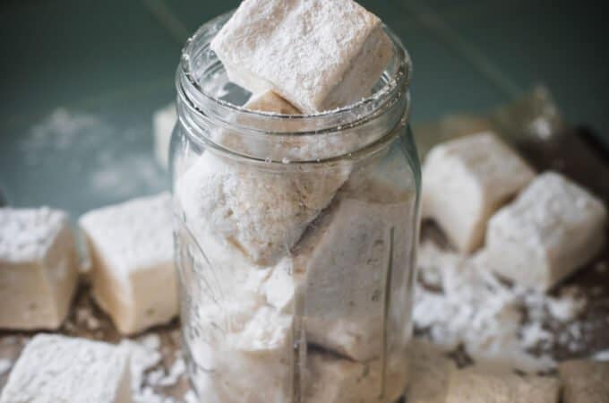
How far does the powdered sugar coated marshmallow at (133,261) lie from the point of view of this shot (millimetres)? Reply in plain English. 625 mm or so.
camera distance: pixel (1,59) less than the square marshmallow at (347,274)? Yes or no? no
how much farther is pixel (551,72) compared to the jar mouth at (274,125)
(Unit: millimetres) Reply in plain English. By about 342 mm.
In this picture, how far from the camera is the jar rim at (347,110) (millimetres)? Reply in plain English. About 508 mm.
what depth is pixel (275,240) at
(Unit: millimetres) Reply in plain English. Depth: 527 mm.
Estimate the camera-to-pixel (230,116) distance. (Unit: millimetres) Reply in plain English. It's 513 mm away.
